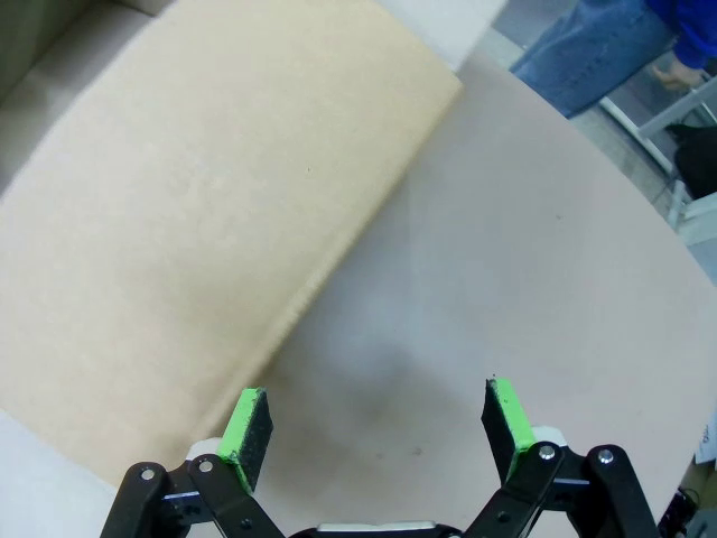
the point at 344,61 distance from lens = 15.5 centimetres
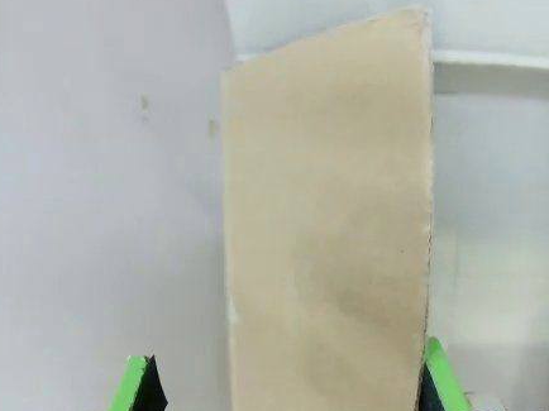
the point at 292,122 distance from lens = 17.6 centimetres
